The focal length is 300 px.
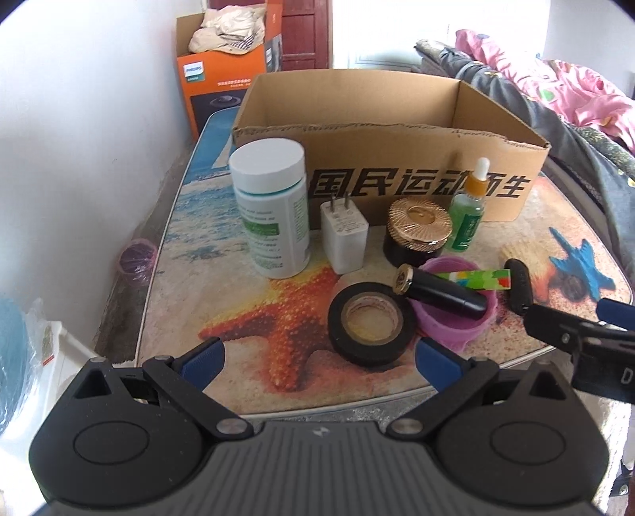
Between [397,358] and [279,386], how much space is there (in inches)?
3.39

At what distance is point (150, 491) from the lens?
1.42 inches

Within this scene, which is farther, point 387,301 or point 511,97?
point 511,97

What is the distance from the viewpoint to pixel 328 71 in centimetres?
34.4

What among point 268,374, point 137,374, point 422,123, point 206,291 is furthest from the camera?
point 422,123

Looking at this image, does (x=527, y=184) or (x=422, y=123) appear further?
(x=422, y=123)

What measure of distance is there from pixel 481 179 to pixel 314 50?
202.9cm

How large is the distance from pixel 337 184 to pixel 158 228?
1000 mm

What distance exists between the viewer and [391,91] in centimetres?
37.0

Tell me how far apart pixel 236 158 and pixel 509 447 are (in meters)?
0.204

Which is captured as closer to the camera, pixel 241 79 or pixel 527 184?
pixel 527 184

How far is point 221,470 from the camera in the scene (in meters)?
0.045

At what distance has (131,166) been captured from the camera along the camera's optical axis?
3.025ft

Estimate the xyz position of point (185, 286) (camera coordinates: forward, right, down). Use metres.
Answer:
(0.246, -0.120, 0.013)

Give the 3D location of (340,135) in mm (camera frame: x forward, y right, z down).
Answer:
(212, 16, -105)

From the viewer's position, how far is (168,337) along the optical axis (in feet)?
0.699

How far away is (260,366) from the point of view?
201mm

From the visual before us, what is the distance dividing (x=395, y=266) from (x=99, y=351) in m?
0.916

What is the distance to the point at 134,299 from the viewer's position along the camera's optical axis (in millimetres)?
828

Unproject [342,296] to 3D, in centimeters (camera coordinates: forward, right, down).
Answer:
(22.3, 1.7, 1.9)

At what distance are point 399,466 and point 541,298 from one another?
279mm

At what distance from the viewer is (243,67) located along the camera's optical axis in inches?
41.27

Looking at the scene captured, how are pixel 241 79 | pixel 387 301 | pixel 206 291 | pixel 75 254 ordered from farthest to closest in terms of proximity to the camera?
pixel 241 79 → pixel 75 254 → pixel 206 291 → pixel 387 301
